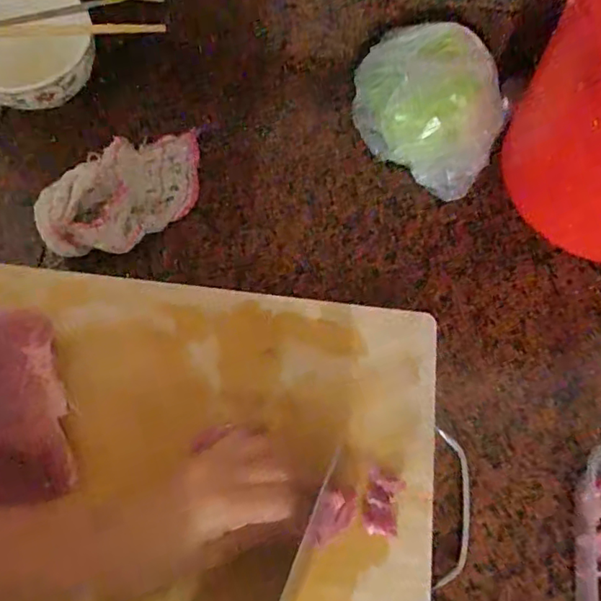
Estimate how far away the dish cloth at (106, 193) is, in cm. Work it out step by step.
Edge pixels: (39, 235), (198, 134)
True size: about 15.6 cm
Size in the image = sqrt((198 - 39)^2 + (235 - 134)^2) = 188 px
Focal length: about 550 px
Distance = focal length * true size / size in the image = 550 * 15.6 / 188 = 45.6 cm
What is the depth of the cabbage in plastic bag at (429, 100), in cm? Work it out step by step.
Edge pixels: (444, 22), (444, 202)
True size: about 15.3 cm
Size in the image = 202 - 22 = 180 px
Distance = focal length * true size / size in the image = 550 * 15.3 / 180 = 46.8 cm
